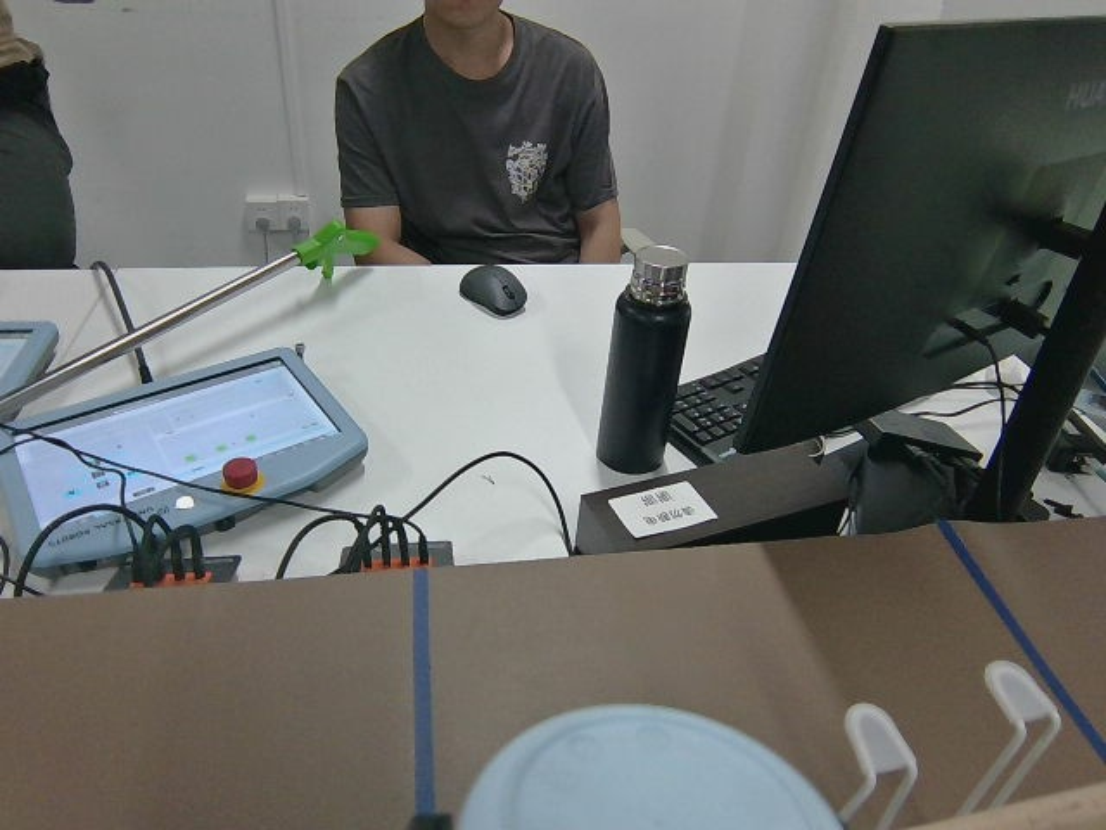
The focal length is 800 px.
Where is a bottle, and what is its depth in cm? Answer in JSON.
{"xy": [650, 310], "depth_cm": 71.0}
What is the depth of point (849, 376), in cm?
63.0
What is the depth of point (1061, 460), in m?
0.852
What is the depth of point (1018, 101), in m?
0.530
